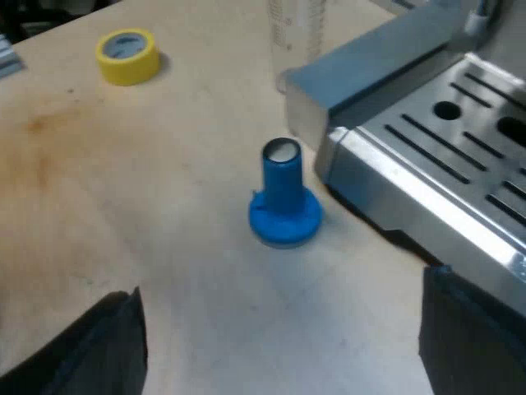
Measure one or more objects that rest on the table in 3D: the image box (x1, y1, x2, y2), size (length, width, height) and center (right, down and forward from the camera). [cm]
1. blue plastic tamper: [249, 137, 322, 248], [4.8, 3.5, 6.9], [1.4, 0.1, 32.5] cm

